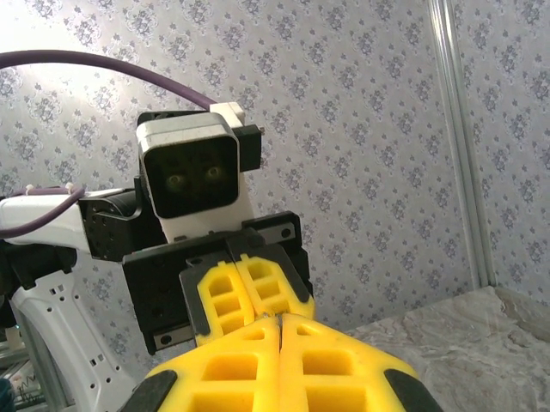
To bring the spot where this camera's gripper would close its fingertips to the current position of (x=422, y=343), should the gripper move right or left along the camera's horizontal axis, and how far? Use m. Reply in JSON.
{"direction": "right", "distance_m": 0.280}

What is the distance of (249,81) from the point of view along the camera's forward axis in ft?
2.39

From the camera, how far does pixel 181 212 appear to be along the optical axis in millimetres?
163

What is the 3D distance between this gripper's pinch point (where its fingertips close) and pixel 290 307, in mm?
49

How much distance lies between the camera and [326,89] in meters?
0.76

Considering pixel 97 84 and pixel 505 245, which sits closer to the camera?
pixel 97 84

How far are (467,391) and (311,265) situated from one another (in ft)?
1.24

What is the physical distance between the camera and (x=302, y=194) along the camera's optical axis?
0.77m

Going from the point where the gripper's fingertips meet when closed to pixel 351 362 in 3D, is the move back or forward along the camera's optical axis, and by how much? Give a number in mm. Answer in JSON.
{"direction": "back", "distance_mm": 24}

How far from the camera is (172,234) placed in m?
0.19

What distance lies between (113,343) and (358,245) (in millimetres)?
598

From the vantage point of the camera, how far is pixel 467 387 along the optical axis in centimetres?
51.0

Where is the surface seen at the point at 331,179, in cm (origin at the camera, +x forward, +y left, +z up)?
(77.4, -12.7, 6.1)

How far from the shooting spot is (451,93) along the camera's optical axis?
0.78 meters

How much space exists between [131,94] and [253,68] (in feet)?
0.86

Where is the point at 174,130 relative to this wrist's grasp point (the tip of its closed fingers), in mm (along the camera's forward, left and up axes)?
(50, 45, 68)

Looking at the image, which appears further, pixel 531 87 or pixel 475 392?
pixel 531 87

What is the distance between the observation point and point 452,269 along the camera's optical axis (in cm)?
83.7

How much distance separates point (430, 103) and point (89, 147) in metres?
0.77

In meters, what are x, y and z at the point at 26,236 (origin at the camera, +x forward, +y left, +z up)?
(0.384, 0.289, -0.035)

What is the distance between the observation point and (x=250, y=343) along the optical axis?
0.245ft

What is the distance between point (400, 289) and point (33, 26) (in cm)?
98.1

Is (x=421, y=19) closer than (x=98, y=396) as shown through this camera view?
No

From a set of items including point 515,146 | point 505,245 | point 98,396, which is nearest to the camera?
point 98,396

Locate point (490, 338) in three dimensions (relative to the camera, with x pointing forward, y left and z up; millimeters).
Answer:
(606, -391, -242)

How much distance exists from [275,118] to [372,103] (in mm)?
230

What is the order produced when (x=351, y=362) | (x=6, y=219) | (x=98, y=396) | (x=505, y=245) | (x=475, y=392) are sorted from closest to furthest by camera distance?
(x=351, y=362)
(x=6, y=219)
(x=98, y=396)
(x=475, y=392)
(x=505, y=245)
